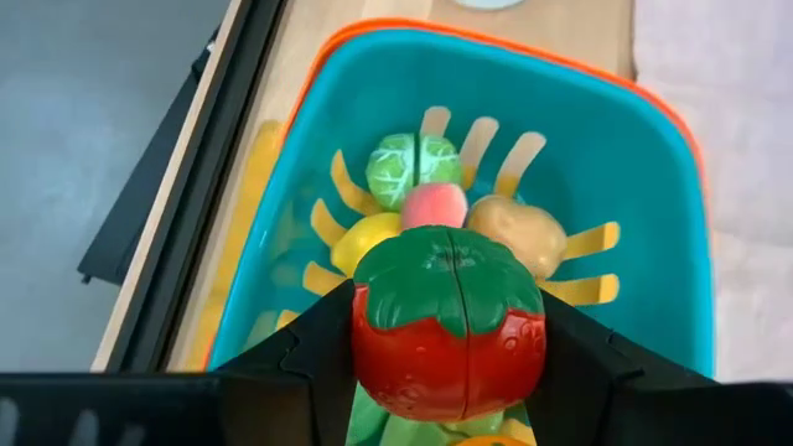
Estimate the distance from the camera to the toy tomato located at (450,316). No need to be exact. 74 millimeters, roughly.
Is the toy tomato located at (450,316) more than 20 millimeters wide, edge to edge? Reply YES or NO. YES.
